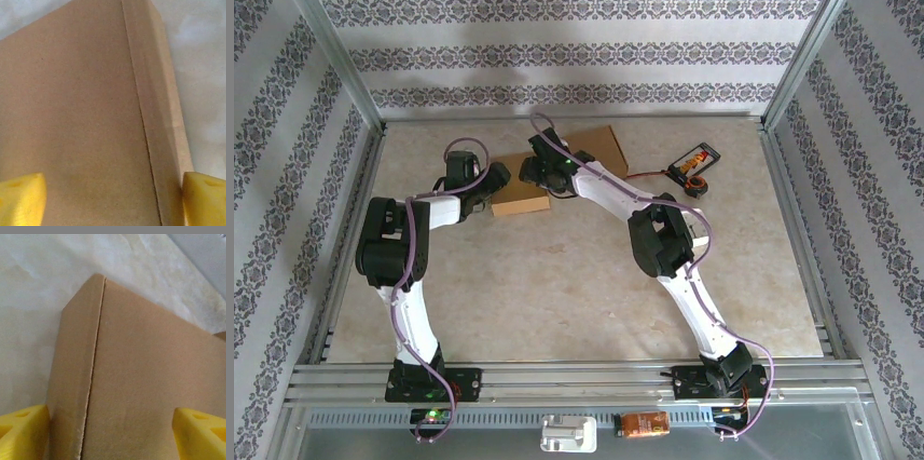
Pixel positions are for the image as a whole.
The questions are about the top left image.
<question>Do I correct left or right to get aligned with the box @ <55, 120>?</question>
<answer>left</answer>
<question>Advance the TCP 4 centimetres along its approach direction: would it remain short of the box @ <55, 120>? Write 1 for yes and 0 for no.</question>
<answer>0</answer>
